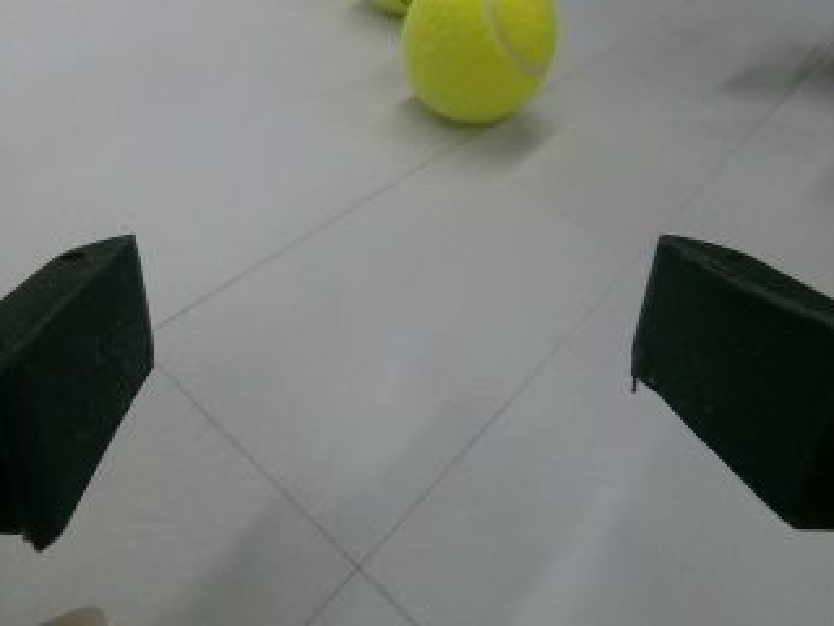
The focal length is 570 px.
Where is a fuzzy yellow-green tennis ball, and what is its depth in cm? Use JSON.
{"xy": [478, 43], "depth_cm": 22.2}
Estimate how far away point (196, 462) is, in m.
0.141
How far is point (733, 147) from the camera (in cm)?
27.0
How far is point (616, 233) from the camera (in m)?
0.218
